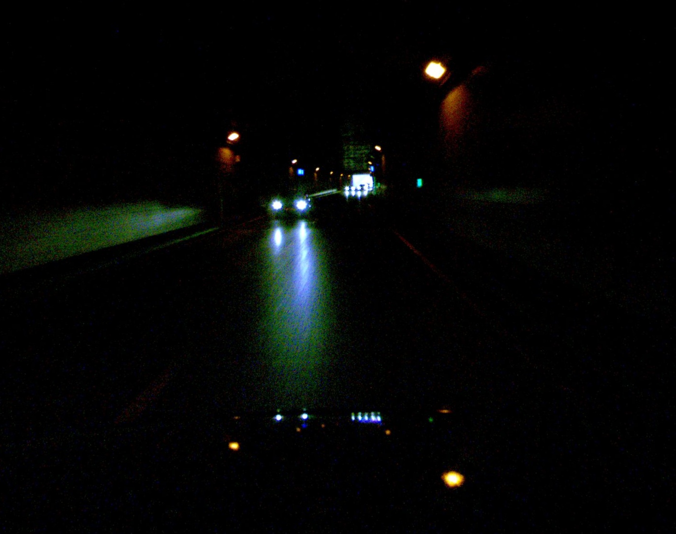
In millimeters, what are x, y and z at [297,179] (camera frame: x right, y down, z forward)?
(-4461, -9661, 47626)

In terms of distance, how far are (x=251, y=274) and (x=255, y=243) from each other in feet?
16.2

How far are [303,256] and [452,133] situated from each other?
188 inches

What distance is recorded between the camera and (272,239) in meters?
14.5

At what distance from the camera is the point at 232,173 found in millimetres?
22663

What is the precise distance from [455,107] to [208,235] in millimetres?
9973

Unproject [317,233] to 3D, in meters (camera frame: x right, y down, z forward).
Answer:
(-0.72, -1.19, 15.49)

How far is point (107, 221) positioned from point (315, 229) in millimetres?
7772

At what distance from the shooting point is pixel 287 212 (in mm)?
21882

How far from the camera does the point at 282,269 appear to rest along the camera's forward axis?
923 cm

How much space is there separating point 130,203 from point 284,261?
17.2ft

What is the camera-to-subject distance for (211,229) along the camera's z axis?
16.7 metres

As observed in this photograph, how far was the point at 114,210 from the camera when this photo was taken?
37.6 feet

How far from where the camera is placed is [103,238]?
433 inches

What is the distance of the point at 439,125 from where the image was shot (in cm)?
1179

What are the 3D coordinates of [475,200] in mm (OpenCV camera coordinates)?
(2889, -1375, 9003)

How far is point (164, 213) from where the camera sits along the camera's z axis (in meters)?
14.5
